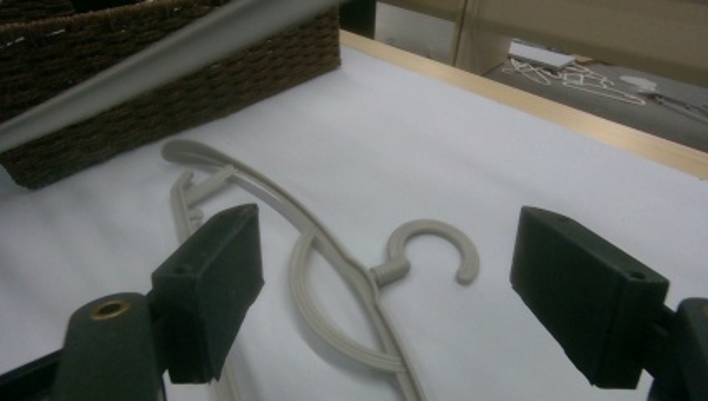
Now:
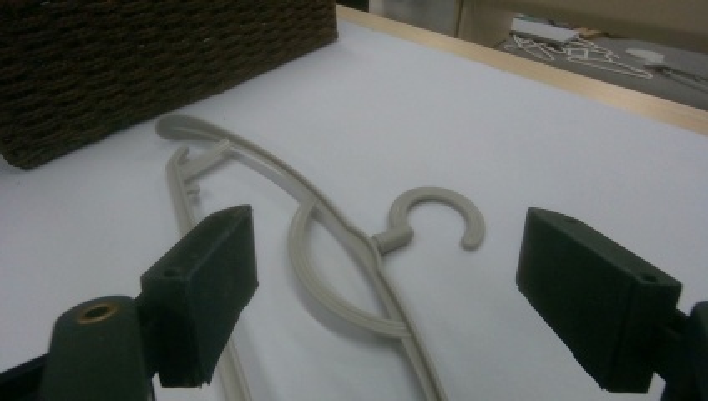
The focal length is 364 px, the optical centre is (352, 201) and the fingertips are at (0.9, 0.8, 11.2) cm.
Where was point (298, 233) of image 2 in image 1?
[298, 263]
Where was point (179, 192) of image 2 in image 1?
[183, 218]
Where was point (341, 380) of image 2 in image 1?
out of view
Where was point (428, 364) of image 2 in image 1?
[422, 400]
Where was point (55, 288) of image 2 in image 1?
[57, 306]
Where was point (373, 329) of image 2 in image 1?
[369, 364]
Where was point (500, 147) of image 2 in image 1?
[495, 181]
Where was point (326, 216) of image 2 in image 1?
[326, 247]
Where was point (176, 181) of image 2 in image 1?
[180, 205]
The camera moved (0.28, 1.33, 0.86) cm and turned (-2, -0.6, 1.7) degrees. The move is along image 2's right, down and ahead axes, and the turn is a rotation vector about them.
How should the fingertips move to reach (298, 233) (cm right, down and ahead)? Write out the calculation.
Match in image 1: (298, 263)
Lens distortion: small
With the camera's turn undone = (298, 263) rotated by (2, 0.6, -1.7) degrees = (304, 251)
Parallax in y = 251 - 233 = 18 px
Pixels from centre = 251 - 201 = 50 px
Depth = (focal length * move down - pixels from centre * move ahead) / parallax = (364 * 1.33 - 50 * 0.86) / 18 = (484.12 - 43) / 18 = 441.12 / 18 = 24.5 cm
Right of the camera = (x - centre x) * depth / focal length = (298 - 352) * 24.5 / 364 = -3.6 cm
Down from the camera = (y - centre y) * depth / focal length = (233 - 201) * 24.5 / 364 = 2.2 cm
From the fingertips = (right, down, depth) - fingertips = (-3.6, 2.2, 24.5) - (0.9, 0.8, 11.2) = (-4.5, 1.4, 13.3) cm
If I closed now, would that point be between the fingertips? no
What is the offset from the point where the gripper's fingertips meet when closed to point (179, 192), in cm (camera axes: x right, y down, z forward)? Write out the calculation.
Match in image 1: (183, 218)
Lens distortion: small
With the camera's turn undone = (183, 218) rotated by (2, 0.6, -1.7) degrees = (188, 210)
Parallax in y = 210 - 192 = 18 px
Pixels from centre = 210 - 201 = 9 px
Depth = (focal length * move down - pixels from centre * move ahead) / parallax = (364 * 1.33 - 9 * 0.86) / 18 = (484.12 - 7.74) / 18 = 476.38 / 18 = 26.5 cm
Right of the camera = (x - centre x) * depth / focal length = (179 - 352) * 26.5 / 364 = -12.6 cm
Down from the camera = (y - centre y) * depth / focal length = (192 - 201) * 26.5 / 364 = -0.7 cm
From the fingertips = (right, down, depth) - fingertips = (-12.6, -0.7, 26.5) - (0.9, 0.8, 11.2) = (-13.5, -1.5, 15.3) cm
If I closed now, would that point be between the fingertips? no
